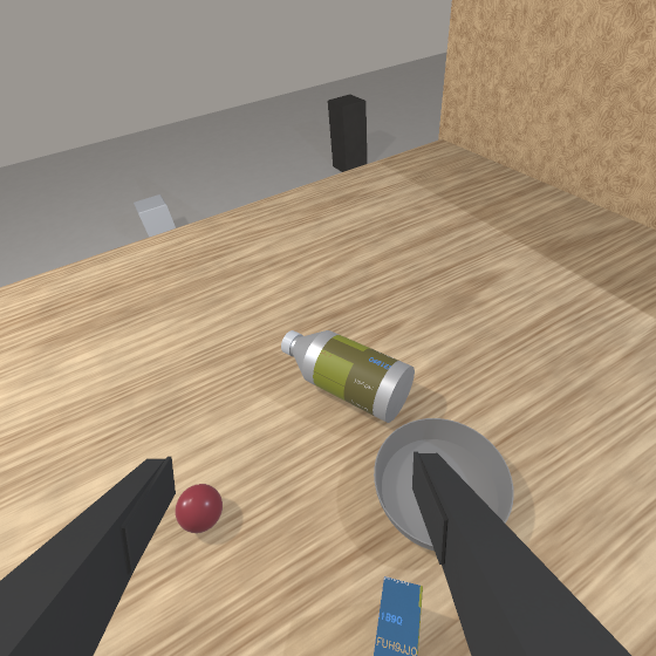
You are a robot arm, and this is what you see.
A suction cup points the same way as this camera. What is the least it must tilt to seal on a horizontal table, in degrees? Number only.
45

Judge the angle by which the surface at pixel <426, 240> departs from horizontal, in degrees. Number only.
0

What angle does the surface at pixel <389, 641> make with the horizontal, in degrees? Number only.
0

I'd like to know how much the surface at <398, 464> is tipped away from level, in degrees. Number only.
0

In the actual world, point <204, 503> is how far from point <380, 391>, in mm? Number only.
196

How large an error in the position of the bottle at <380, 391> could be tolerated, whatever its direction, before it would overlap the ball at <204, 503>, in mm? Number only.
150

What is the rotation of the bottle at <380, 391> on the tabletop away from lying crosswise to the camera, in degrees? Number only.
35

